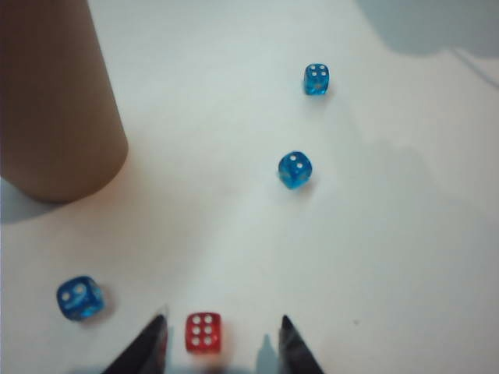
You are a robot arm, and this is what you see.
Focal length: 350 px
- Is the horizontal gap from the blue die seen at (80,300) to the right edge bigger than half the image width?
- yes
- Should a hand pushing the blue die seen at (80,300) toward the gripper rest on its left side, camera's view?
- yes
